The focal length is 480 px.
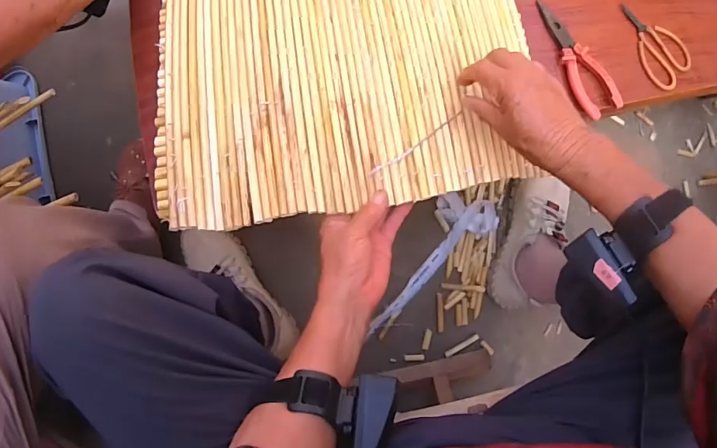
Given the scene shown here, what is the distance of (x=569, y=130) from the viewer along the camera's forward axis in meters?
0.348

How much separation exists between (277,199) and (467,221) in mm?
333

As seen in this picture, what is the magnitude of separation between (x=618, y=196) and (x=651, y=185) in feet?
0.100

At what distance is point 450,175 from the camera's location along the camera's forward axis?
468mm

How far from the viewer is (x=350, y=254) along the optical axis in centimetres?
41.4

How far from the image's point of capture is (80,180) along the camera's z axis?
0.720 meters

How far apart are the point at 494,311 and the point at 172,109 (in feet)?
1.694

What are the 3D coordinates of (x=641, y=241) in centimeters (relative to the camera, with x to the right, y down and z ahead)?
(21.0, 1.5, 31.0)

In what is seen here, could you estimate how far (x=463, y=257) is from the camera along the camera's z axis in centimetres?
68.5

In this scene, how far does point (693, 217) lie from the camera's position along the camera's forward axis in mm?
285

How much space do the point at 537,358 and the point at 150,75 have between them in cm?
68.4

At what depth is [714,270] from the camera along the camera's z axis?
0.258m

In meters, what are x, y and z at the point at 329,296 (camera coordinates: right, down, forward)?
(-0.025, 0.062, 0.409)

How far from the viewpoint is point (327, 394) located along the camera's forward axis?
0.349m

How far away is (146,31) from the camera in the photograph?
0.476 metres

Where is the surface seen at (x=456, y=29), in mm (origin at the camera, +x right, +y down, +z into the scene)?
(105, -209, 477)

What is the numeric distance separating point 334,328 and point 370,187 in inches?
5.58
